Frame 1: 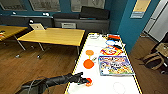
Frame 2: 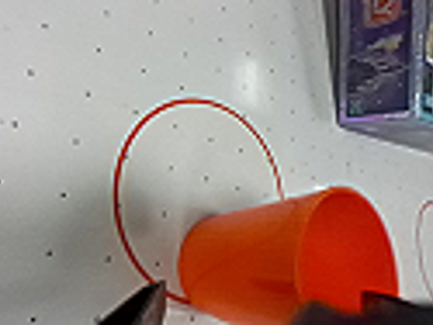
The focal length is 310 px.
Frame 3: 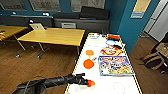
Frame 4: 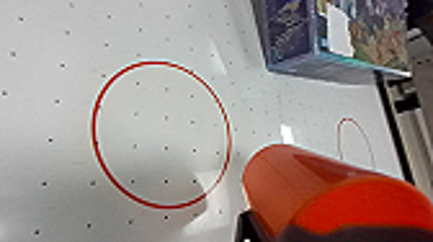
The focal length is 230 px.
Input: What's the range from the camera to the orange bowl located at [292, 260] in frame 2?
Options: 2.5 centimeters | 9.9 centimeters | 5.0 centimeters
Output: 9.9 centimeters
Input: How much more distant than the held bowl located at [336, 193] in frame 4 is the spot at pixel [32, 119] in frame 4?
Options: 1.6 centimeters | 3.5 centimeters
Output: 3.5 centimeters
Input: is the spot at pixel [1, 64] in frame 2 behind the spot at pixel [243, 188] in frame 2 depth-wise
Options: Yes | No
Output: No
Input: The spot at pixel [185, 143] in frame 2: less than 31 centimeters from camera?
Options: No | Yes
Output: Yes
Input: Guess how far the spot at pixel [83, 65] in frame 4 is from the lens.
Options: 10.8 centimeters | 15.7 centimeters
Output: 15.7 centimeters
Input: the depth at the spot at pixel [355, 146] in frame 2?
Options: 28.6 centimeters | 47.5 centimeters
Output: 28.6 centimeters
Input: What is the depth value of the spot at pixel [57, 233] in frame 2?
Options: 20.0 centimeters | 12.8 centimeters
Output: 12.8 centimeters
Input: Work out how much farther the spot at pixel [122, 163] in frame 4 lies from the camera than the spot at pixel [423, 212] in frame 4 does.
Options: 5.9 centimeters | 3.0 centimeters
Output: 5.9 centimeters
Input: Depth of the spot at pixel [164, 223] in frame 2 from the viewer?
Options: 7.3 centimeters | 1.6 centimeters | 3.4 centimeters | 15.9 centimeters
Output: 15.9 centimeters
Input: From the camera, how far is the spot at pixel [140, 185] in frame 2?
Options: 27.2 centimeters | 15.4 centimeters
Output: 15.4 centimeters
